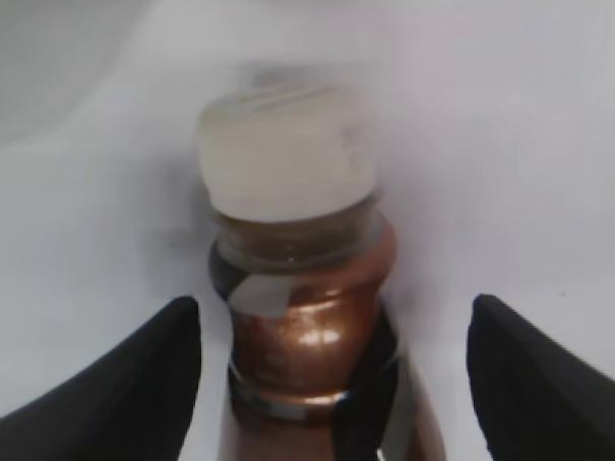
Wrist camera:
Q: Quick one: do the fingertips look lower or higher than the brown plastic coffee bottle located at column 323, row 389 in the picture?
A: higher
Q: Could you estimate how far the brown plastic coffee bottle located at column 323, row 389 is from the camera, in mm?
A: 93
